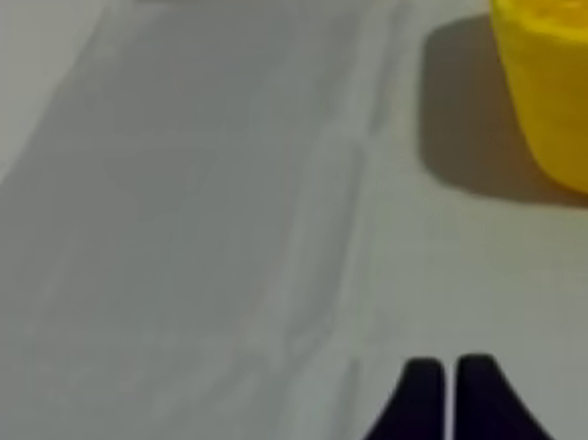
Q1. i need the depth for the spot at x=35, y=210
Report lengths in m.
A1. 0.496 m

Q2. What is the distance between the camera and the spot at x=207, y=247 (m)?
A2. 0.441 m

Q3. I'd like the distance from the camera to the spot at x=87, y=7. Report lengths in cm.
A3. 66.1 cm

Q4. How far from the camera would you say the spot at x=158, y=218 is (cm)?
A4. 46.9 cm

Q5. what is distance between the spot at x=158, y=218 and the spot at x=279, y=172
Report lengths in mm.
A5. 80 mm

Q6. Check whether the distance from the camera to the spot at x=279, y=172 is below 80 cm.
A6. yes

